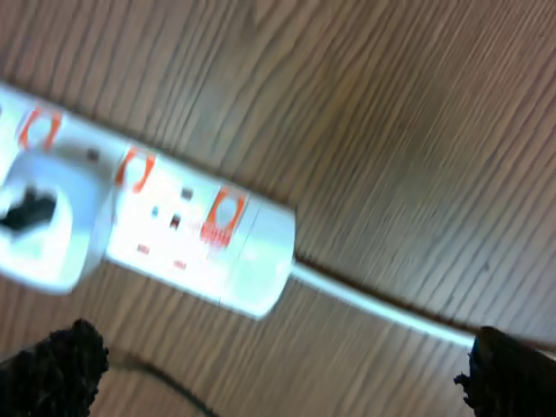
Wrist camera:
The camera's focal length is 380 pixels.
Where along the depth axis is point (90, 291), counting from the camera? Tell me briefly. I'd say 25.1 cm.
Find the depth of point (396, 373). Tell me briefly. The camera is 26.0 cm from point (396, 373).
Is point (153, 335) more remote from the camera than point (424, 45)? Yes.
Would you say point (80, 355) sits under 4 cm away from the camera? No.
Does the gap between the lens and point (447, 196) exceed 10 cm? Yes.
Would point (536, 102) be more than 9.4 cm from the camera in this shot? Yes.
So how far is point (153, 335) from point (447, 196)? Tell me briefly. ~21.5 cm
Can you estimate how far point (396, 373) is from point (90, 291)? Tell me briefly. 21.6 cm or so.
